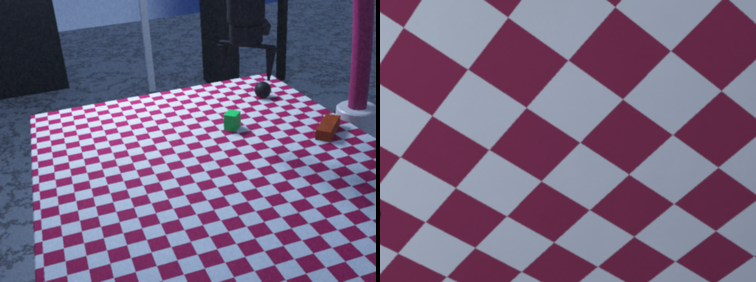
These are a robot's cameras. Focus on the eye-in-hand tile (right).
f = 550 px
Estimate depth: the point at <587, 244>.
Answer: 29.3 centimetres from the camera.
distance from camera to the point at <419, 231>?
Answer: Around 29.2 centimetres.
What's the depth to the point at <729, 215>?
Answer: I'd say 27.7 centimetres.
Tell me how far into the scene the point at <501, 268> sits, measured from the camera.
Answer: Depth: 30.7 centimetres.
How far is the point at <483, 87> from where the picture was taken?
Answer: About 23.9 centimetres from the camera.
